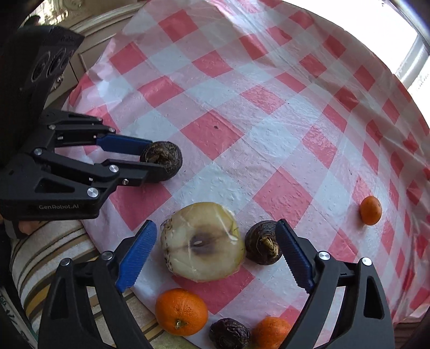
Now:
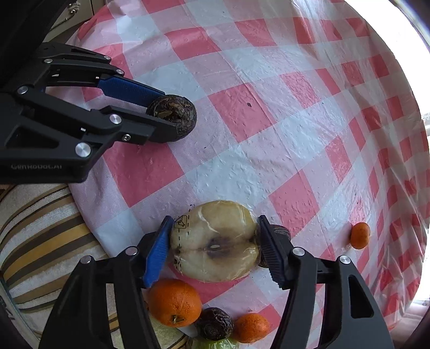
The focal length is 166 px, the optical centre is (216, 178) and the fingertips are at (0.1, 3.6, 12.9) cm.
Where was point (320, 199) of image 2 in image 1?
[310, 188]
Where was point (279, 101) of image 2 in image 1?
[243, 116]
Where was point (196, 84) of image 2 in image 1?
[169, 123]
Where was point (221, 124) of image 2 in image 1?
[194, 149]
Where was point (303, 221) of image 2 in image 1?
[298, 213]
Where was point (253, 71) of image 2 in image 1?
[215, 98]
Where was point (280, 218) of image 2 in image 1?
[271, 215]
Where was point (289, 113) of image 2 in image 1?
[254, 123]
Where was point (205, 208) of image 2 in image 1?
[184, 211]
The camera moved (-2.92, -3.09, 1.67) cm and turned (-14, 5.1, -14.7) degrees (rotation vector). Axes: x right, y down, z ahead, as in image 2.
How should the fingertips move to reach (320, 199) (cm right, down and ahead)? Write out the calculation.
Same point in image 1: (310, 188)
Lens distortion: large, but it has little effect on this depth
With the camera's turn undone = (310, 188) rotated by (14, -5.1, 14.7) degrees = (291, 169)
Parallax in y = 169 - 199 = -30 px
Pixels from centre = 169 - 178 = -9 px
Depth = (focal length * move down - pixels from centre * move ahead) / parallax = (166 * (-3.09) - (-9) * 1.67) / (-30) = (-512.94 - (-15.03)) / (-30) = -497.91 / (-30) = 16.6 cm
Right of the camera: about 12.2 cm
Down from the camera: about 2.5 cm
Offset = (right, down, depth) - fingertips = (12.2, 2.5, 16.6) - (0.1, 3.6, 12.9) = (12.1, -1.1, 3.7) cm
Between the fingers? no
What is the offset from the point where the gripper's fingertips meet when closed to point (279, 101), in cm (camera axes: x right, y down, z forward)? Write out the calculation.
Same point in image 1: (243, 116)
Lens distortion: too large to triangulate
Depth by eye: about 17.1 cm
Right of the camera: about 7.5 cm
Down from the camera: about -9.1 cm
Offset = (right, down, depth) - fingertips = (7.5, -9.1, 17.1) - (0.1, 3.6, 12.9) = (7.4, -12.7, 4.2) cm
Between the fingers? no
